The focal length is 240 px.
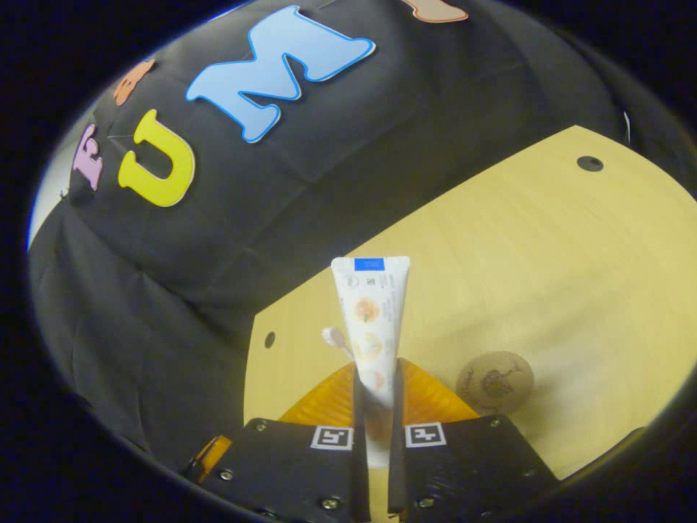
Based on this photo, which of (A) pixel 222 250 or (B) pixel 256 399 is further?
(A) pixel 222 250

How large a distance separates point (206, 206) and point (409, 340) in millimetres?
587

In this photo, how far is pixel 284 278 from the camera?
0.70 metres

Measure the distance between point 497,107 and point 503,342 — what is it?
1.674 feet

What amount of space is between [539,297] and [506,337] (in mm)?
75

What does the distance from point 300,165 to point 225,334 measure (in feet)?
2.67

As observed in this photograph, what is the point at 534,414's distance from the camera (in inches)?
5.29

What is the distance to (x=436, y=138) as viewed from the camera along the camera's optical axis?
0.38 meters

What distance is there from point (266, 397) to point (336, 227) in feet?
1.64

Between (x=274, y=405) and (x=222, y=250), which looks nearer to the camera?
(x=274, y=405)

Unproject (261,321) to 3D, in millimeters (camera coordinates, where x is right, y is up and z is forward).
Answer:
(-286, -216, 696)

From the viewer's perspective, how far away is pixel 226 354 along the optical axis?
2.890 feet

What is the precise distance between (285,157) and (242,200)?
163mm

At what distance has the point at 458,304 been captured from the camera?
0.31 m

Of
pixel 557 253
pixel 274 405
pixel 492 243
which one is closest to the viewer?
pixel 557 253

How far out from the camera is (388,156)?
1.385ft

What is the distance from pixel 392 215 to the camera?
0.53m

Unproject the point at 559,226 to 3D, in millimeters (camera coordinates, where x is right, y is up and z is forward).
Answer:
(317, 64, 240)

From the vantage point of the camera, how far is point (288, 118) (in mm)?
364

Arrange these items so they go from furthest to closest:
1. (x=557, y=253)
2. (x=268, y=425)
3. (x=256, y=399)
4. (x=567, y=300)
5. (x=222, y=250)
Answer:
(x=222, y=250) → (x=256, y=399) → (x=557, y=253) → (x=567, y=300) → (x=268, y=425)

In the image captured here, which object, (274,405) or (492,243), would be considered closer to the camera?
(492,243)

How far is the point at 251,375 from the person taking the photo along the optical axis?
53.7 centimetres

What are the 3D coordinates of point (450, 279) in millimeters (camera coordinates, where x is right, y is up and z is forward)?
(162, -32, 344)
